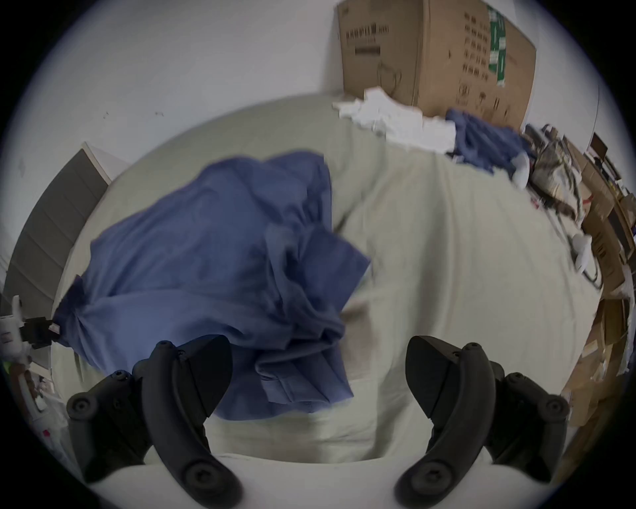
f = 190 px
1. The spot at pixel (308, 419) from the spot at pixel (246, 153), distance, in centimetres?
About 42.4 cm
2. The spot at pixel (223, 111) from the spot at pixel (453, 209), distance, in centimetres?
About 101.0 cm
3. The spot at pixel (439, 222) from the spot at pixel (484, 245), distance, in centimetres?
About 6.7 cm
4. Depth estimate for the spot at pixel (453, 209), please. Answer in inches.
About 7.9 in
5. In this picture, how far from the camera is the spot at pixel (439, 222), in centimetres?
About 19.3 cm
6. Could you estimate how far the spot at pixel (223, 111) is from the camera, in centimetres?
About 66.2 cm
